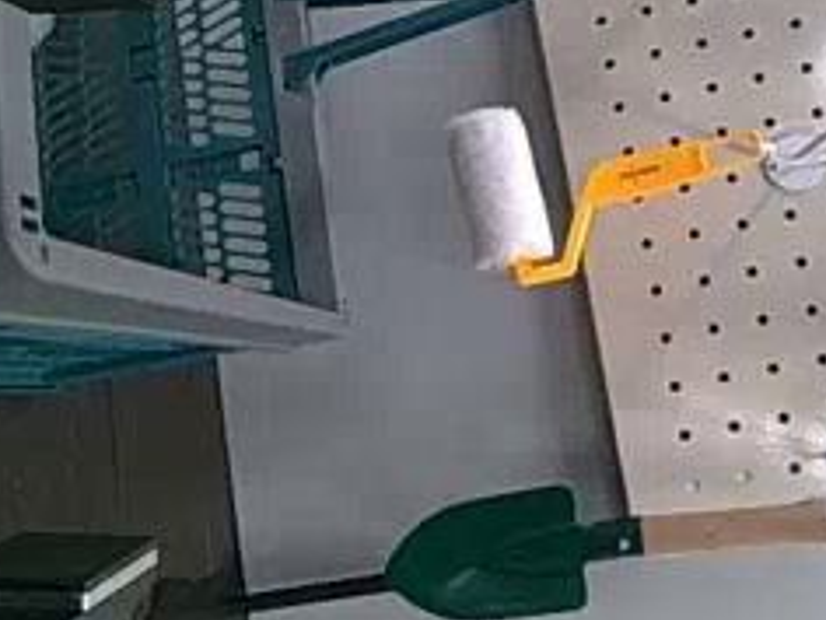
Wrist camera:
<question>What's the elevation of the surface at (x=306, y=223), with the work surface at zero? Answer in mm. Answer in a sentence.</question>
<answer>It's 154mm up.</answer>
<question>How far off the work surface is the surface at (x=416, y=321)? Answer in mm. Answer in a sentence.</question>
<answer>It's 0mm up.</answer>
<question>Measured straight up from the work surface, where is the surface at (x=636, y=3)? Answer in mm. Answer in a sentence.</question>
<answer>It's 27mm up.</answer>
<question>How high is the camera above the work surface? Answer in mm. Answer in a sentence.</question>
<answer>The camera is at 492mm.</answer>
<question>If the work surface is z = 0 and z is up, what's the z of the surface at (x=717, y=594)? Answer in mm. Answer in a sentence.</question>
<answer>It's 0mm up.</answer>
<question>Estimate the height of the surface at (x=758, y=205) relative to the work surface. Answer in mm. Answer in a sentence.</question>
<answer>Its height is 29mm.</answer>
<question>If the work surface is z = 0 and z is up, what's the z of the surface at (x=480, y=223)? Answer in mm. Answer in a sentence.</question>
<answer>It's 130mm up.</answer>
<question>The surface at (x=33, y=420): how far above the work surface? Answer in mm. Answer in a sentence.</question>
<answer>It's 160mm up.</answer>
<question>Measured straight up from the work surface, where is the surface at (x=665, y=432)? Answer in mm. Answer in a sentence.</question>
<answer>Its height is 28mm.</answer>
